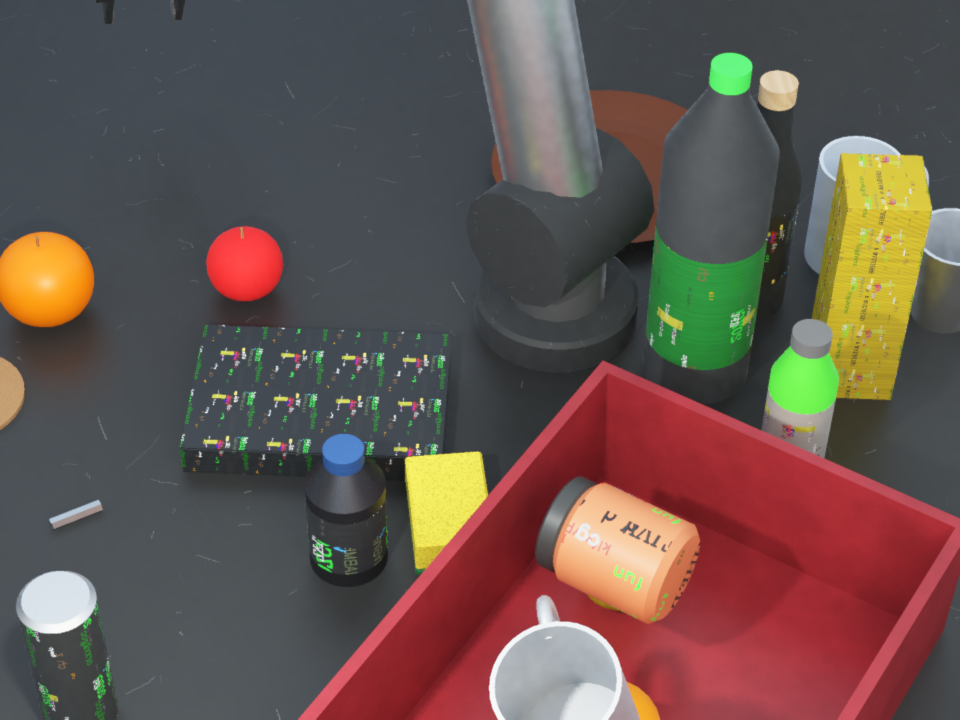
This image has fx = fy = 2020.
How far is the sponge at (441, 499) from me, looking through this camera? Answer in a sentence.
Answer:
From the lens, the sponge at (441, 499) is about 5.0 feet away.
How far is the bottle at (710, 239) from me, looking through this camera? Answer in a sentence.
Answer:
From the lens, the bottle at (710, 239) is about 5.0 feet away.
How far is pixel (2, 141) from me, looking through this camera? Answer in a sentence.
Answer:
From the lens, pixel (2, 141) is about 6.2 feet away.
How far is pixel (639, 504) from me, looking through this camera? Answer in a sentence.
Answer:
From the lens, pixel (639, 504) is about 4.6 feet away.
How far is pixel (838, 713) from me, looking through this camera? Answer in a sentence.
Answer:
From the lens, pixel (838, 713) is about 4.7 feet away.
